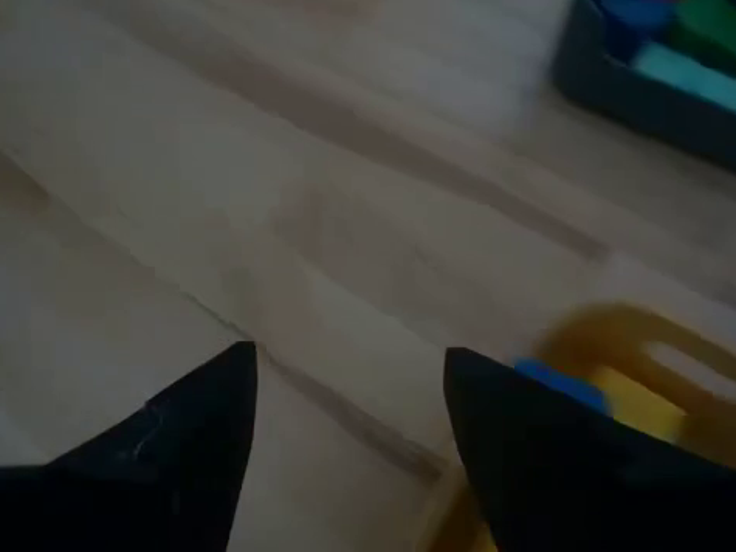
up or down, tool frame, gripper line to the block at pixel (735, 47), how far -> Go 76mm up.
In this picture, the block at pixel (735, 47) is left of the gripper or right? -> Right, that's it.
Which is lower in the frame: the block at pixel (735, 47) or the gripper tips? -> The gripper tips are lower in the frame.
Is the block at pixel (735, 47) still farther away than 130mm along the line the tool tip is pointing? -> yes
